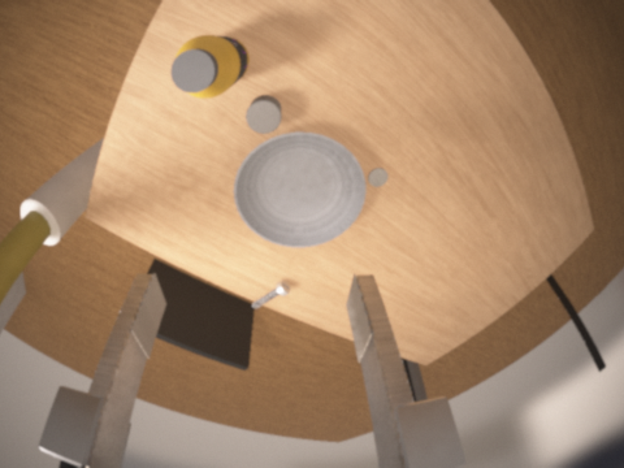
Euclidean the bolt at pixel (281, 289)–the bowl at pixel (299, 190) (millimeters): 155
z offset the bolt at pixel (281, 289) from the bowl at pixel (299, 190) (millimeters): 77
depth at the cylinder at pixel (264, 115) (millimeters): 252
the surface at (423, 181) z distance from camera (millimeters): 343
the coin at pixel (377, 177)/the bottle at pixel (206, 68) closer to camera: bottle
